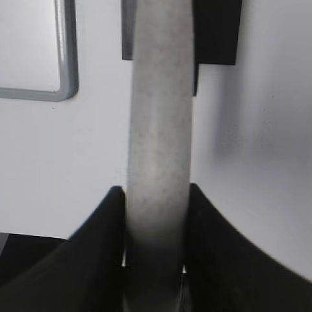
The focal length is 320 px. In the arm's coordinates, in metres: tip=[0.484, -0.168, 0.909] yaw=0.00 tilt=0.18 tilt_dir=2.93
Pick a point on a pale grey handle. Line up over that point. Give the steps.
Pale grey handle: pixel (160, 131)
Going straight down, the gripper lands at: (153, 210)
Offset right in the image ≈ 0.005 m
Offset up in the image ≈ 0.040 m
Image right, in the arm's axes = (cos(yaw), sin(yaw)) = (cos(0.00), sin(0.00)) = (1.000, 0.000)
Image up, in the arm's axes = (-sin(yaw), cos(yaw)) = (0.000, 1.000)
Move = offset right × image right + offset up × image up = 0.005 × (1.000, 0.000) + 0.040 × (0.000, 1.000) = (0.005, 0.040) m
New position = tip + move = (0.484, -0.168) + (0.005, 0.040) = (0.489, -0.128) m
Length of the move = √(0.005² + 0.040²) = 0.040 m
Already lined up (within 0.02 m)? 0.040 ≥ 0.02, so no
